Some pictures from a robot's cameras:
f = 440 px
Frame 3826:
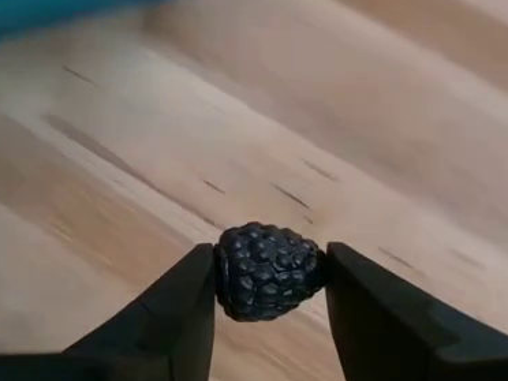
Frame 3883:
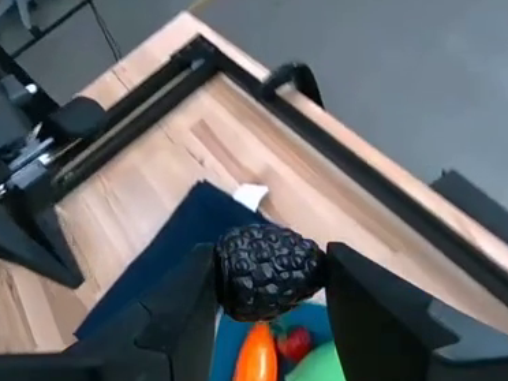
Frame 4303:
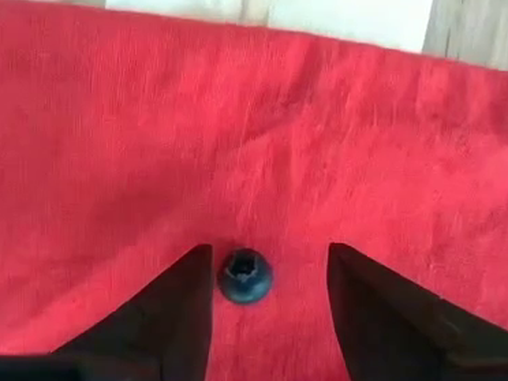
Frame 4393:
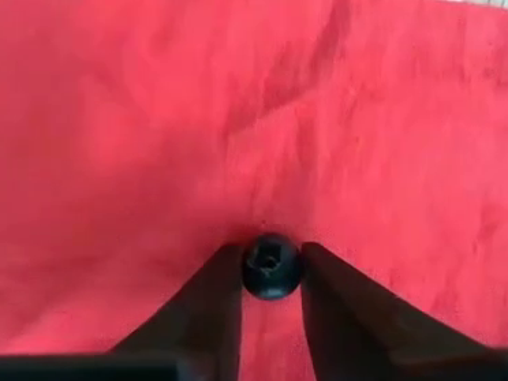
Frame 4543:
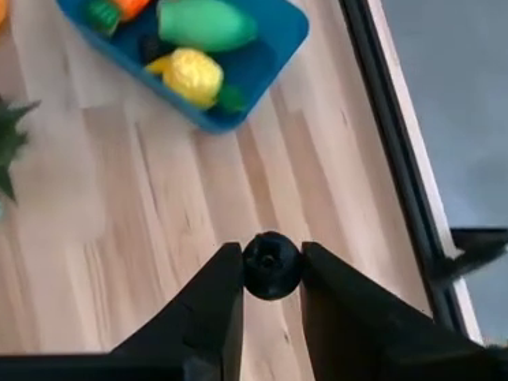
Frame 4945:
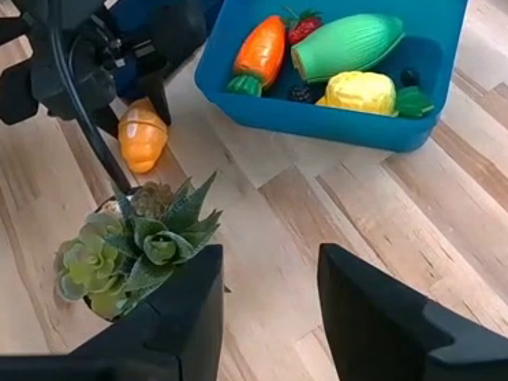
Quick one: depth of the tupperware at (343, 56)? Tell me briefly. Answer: It's about 35.4 centimeters away.
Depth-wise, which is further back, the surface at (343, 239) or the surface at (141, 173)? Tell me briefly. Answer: The surface at (141, 173), I'd say.
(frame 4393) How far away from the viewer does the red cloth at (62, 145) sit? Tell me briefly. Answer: Depth: 9.2 centimeters.
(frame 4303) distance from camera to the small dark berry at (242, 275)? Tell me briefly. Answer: Somewhere near 11.7 centimeters.
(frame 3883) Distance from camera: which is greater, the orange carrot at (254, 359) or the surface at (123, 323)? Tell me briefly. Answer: The orange carrot at (254, 359) sits farther back.
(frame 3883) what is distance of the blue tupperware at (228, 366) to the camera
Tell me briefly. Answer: 40.0 centimeters, roughly.
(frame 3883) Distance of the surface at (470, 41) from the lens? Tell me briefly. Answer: 163.0 centimeters from the camera.
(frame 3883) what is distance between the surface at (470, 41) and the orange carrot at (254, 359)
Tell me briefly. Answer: The distance is about 161.5 centimeters.
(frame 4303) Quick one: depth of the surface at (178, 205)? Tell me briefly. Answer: The depth is 11.6 centimeters.
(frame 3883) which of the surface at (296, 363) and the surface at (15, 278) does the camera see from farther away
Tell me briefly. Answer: Farther: the surface at (15, 278)
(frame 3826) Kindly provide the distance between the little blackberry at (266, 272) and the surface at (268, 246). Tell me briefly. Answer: Somewhere around 0.6 centimeters.
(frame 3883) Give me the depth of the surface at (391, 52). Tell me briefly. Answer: Its depth is about 171.0 centimeters.
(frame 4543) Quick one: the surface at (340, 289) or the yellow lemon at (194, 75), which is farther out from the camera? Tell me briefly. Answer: The yellow lemon at (194, 75) is more distant.
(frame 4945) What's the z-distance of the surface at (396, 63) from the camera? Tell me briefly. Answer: Around 37.5 centimeters.
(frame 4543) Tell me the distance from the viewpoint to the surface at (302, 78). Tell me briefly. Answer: 44.3 centimeters from the camera.
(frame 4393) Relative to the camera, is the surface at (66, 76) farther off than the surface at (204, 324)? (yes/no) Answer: Yes.
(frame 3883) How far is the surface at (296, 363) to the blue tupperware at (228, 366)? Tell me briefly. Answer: It's about 6.2 centimeters.
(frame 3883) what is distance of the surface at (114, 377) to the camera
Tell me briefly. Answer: The camera is 4.0 centimeters from the surface at (114, 377).
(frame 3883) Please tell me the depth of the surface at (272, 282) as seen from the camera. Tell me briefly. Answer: I'd say 9.8 centimeters.
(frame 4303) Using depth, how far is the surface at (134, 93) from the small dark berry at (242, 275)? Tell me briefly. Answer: It's about 5.4 centimeters.
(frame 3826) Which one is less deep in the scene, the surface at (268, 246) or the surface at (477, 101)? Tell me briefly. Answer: That's the surface at (268, 246).
